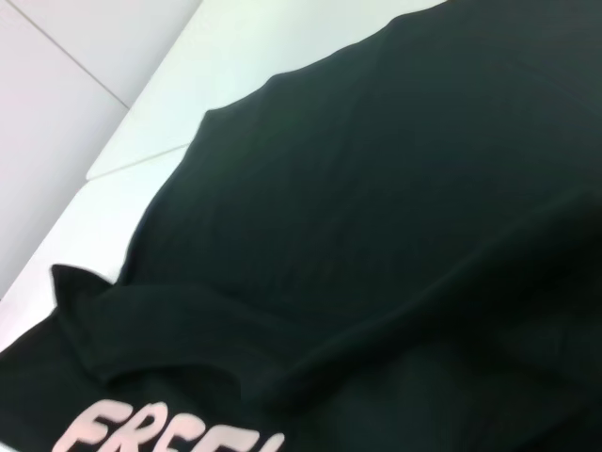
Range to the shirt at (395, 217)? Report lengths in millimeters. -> Roughly 372 mm.
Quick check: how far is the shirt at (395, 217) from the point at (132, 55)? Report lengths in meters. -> The distance is about 0.848 m.
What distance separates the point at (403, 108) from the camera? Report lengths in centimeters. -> I'd say 44.1 cm.
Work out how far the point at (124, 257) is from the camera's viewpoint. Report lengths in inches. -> 23.5 in.
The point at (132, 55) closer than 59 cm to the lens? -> No
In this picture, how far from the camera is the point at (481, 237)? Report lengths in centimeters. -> Somewhere near 31.9 cm.
